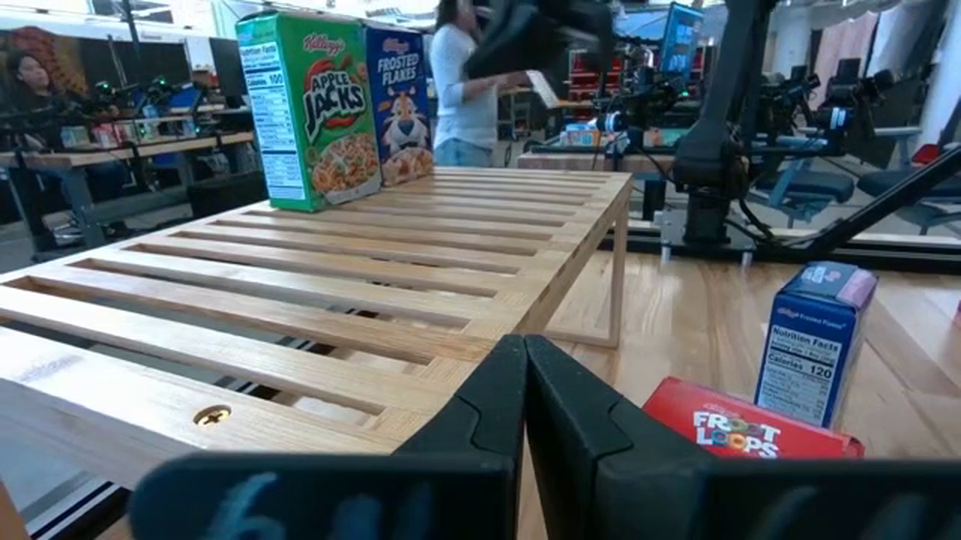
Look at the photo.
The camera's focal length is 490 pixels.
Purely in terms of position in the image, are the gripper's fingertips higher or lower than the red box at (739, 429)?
Higher.

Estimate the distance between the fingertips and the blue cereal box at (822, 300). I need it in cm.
Roughly 25.2 cm.

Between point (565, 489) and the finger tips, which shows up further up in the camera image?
The finger tips.

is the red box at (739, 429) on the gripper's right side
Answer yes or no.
Yes.

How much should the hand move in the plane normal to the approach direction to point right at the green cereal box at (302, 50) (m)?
Left 0.124 m, up 0.083 m.

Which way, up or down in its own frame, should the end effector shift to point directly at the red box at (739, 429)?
Down.

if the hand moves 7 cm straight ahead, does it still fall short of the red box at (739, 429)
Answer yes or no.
No.

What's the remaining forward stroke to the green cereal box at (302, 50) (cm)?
Roughly 23.2 cm.

